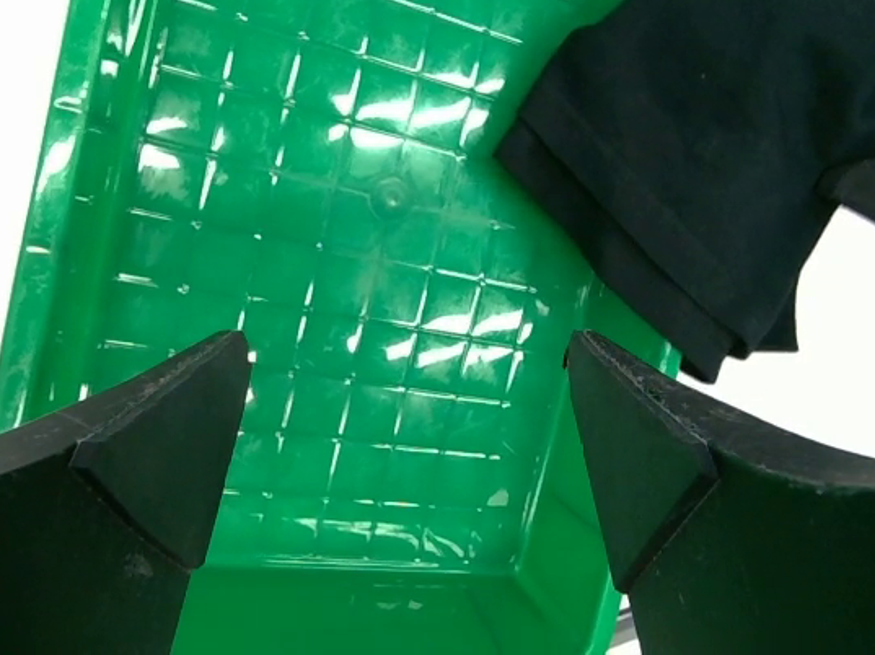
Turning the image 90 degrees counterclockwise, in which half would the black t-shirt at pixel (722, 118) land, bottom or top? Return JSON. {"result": "top"}
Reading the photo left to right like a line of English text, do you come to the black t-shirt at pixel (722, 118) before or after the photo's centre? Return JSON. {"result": "after"}
